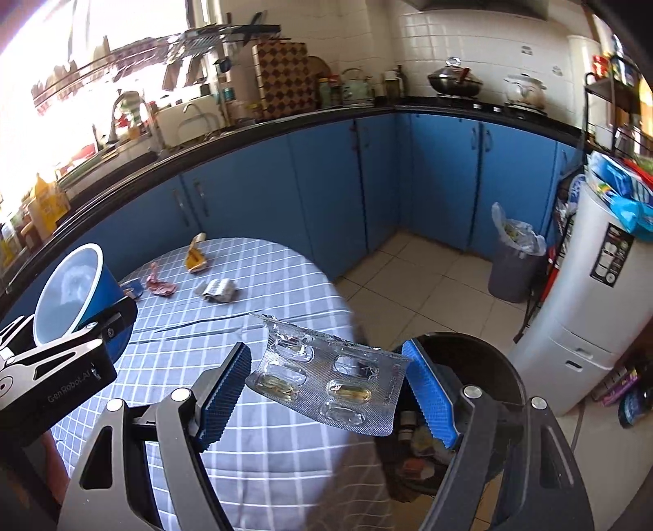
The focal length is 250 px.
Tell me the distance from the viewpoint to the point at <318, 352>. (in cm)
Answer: 12.1 cm
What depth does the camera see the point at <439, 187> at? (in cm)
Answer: 116.5 cm
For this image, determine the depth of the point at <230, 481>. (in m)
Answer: 0.156 m
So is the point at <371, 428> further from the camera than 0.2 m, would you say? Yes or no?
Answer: no
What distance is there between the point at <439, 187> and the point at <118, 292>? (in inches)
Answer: 53.7 in
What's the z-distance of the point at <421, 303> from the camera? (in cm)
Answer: 108.1 cm
